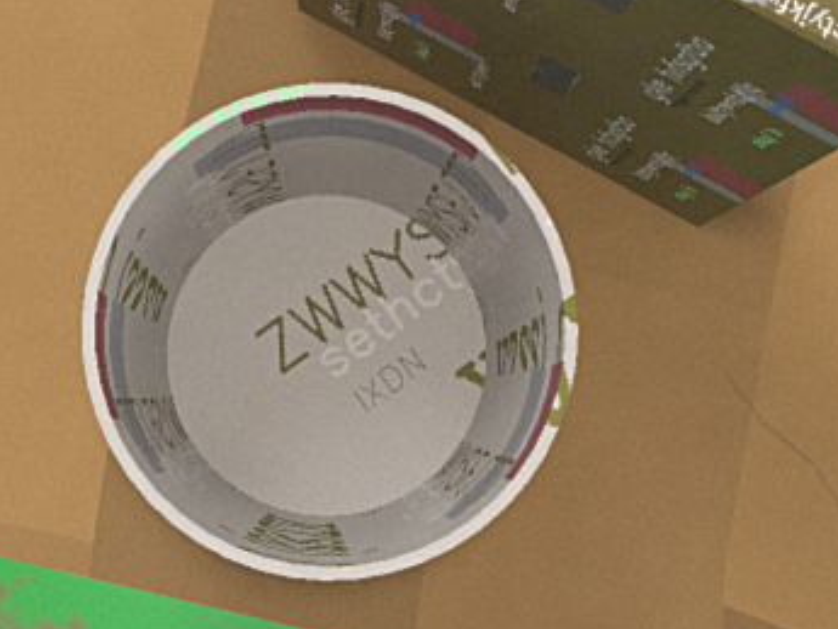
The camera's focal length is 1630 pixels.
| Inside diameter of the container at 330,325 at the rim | 67 millimeters |
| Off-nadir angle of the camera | 6° |
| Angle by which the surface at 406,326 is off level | 0° |
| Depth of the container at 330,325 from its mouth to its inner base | 73 millimeters |
